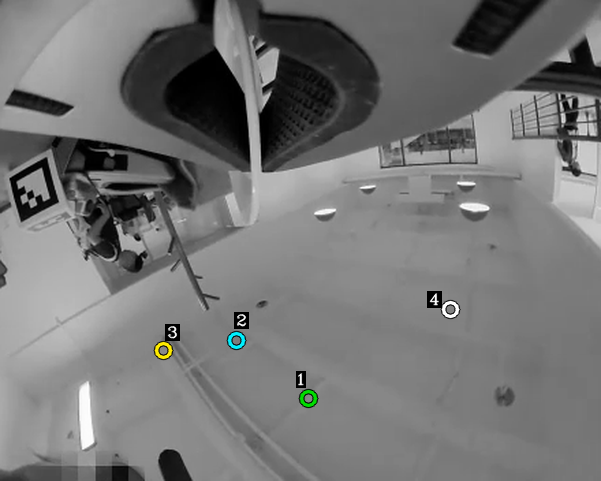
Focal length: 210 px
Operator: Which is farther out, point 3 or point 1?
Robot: point 3
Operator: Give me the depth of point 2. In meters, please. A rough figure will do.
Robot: 3.2
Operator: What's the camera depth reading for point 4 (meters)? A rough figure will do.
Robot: 3.1
